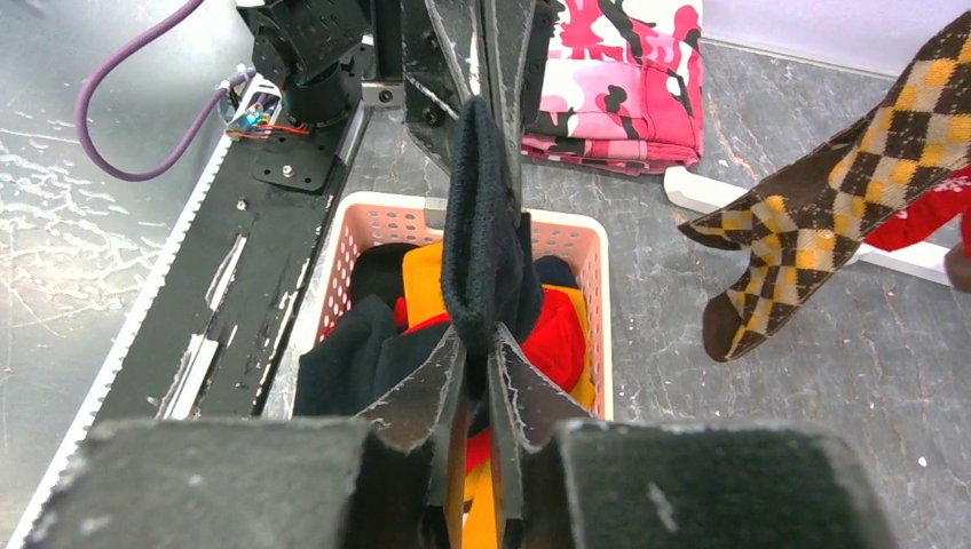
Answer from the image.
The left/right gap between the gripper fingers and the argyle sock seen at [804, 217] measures 19.9 centimeters to the right.
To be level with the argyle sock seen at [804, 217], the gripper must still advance 13.7 centimeters.
